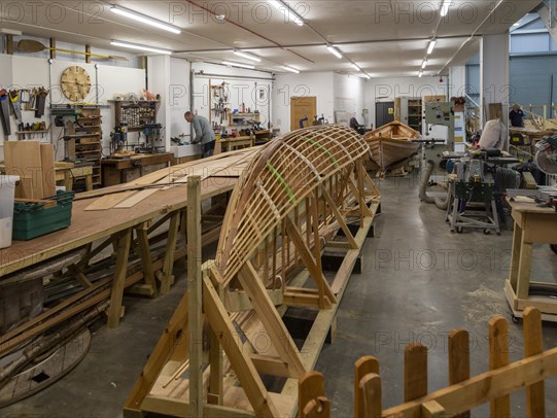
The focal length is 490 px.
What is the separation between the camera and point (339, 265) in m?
5.09

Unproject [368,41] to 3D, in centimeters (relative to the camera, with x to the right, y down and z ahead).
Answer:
(197, -368, 1079)

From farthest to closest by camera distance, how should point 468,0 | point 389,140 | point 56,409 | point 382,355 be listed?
point 389,140 → point 468,0 → point 382,355 → point 56,409

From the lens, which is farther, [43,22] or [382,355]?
[43,22]

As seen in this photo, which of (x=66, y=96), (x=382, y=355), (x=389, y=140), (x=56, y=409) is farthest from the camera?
(x=389, y=140)

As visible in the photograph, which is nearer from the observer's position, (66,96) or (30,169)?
(30,169)

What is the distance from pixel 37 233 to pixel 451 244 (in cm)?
489

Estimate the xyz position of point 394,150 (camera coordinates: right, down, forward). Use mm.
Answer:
(2686, -1344, 11347)

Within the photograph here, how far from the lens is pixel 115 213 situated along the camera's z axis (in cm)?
365

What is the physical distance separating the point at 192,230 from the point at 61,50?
8094 millimetres

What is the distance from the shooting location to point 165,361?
2.44 metres

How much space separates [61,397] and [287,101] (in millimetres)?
15916

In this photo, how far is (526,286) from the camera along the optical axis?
3.78 m

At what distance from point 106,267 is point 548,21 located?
300 inches

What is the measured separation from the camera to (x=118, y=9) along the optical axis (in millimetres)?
6987

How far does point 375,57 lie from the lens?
13.8 m

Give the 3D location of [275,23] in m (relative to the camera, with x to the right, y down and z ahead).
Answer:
(-0.05, -3.19, 8.39)

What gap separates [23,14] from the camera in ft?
23.1

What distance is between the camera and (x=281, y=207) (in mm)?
3095

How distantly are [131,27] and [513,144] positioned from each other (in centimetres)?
713

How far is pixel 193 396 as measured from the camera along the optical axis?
7.37 ft

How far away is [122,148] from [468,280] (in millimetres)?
7503

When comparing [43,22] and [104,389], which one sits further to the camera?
[43,22]
